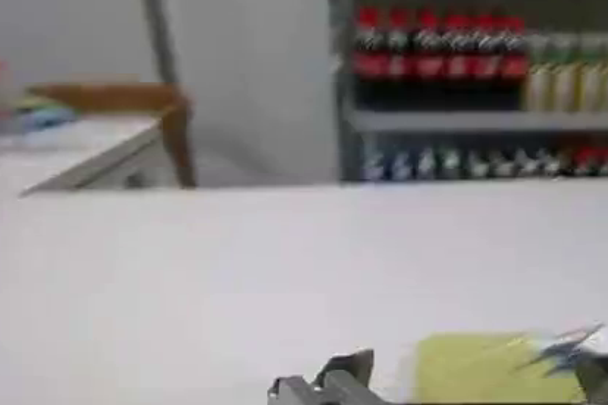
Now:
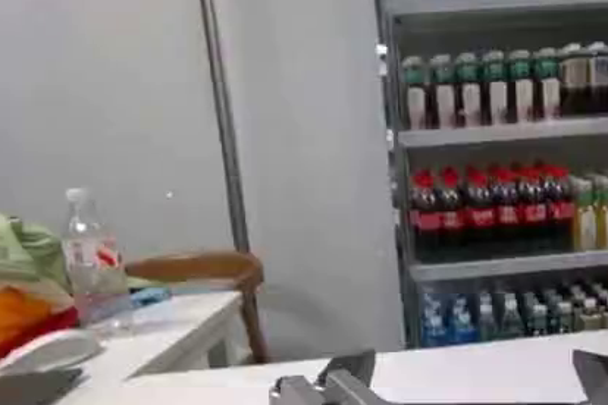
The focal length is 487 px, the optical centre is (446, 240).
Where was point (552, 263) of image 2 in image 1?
[497, 123]
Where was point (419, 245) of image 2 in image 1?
[360, 92]
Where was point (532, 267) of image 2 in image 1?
[476, 126]
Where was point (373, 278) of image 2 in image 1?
[316, 126]
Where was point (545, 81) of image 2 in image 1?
out of view
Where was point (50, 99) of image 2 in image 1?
out of view
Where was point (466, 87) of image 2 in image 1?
out of view
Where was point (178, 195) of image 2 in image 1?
[87, 11]
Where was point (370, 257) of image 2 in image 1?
[313, 104]
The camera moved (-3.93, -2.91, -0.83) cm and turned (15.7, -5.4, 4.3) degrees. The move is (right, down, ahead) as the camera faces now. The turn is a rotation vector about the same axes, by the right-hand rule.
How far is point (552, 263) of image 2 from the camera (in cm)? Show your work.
Same point in image 1: (497, 123)
Lens distortion: small
Corrected for the turn = (497, 123) rotated by (-15.7, 5.4, -4.3) degrees = (538, 253)
Disparity in x = 538 - 552 = -14 px
Pixels from centre = 538 - 446 = 92 px
Depth = (focal length · move right - pixels from centre · move ahead) / disparity = (487 · (-3.93) - 92 · (-0.83)) / (-14) = (-1913.91 - (-76.36)) / (-14) = -1837.55 / (-14) = 131.3 cm
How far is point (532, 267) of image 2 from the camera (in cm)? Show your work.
Same point in image 1: (476, 126)
Lens distortion: small
Corrected for the turn = (476, 126) rotated by (-15.7, 5.4, -4.3) degrees = (518, 257)
Disparity in x = 518 - 532 = -14 px
Pixels from centre = 518 - 446 = 72 px
Depth = (focal length · move right - pixels from centre · move ahead) / disparity = (487 · (-3.93) - 72 · (-0.83)) / (-14) = (-1913.91 - (-59.76)) / (-14) = -1854.15 / (-14) = 132.4 cm
